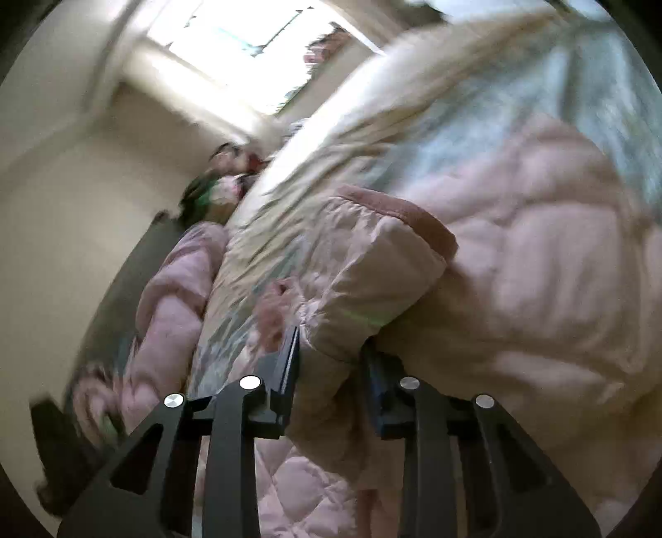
[request] Point (412, 95) is how far from the camera? Answer in m.
[reply] 0.42 m
[request] Say the depth of point (180, 141). Answer in m.
[reply] 2.25 m
[request] Who's farther from the camera here, point (118, 306) or point (329, 364)?
[reply] Point (118, 306)
[request] In this photo, does point (132, 282) lie less than 0.6 m from the point the shot was taken from? True or false?
[reply] False
[request] How far from the camera would you say point (383, 186) is? Answer in m.
[reply] 0.36 m
[request] the depth at point (198, 121)? Answer in m.
[reply] 2.01 m
[request] Give an estimate of the distance between point (383, 186) and point (132, 282). Answer in m.
[reply] 1.78 m
